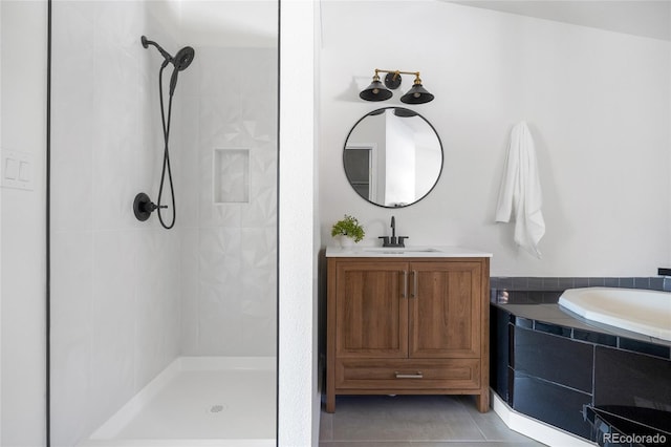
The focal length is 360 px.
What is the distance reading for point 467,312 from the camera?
2102mm

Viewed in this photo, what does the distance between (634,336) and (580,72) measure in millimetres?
1988

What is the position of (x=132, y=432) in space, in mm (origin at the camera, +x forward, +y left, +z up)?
(1491, 830, -855)

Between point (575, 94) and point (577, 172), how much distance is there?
1.85 ft

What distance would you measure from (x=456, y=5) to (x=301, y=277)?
246 centimetres

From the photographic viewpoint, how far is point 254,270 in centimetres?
191

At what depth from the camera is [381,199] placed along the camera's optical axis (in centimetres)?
262

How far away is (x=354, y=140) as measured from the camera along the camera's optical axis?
8.63ft

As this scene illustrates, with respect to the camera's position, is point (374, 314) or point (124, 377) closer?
point (124, 377)

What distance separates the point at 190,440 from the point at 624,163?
10.5ft

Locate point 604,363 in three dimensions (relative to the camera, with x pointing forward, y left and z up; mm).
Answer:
(1621, -1196, -622)

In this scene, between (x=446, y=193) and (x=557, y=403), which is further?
(x=446, y=193)

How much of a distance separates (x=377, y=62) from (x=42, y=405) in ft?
8.52

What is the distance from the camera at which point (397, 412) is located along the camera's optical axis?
2100 millimetres

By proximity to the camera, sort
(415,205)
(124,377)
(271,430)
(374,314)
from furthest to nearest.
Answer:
(415,205) > (374,314) > (124,377) > (271,430)

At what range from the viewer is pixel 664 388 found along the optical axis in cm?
147

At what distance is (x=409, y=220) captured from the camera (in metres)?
2.64

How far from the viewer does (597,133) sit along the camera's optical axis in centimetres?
265

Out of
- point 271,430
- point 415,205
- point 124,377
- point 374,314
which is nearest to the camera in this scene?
point 271,430

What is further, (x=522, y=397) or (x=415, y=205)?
(x=415, y=205)

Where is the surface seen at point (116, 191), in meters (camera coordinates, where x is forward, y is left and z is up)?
(1.62, 0.97, 0.14)

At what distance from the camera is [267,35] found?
1.85 meters

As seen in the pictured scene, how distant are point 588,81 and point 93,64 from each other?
10.1 feet
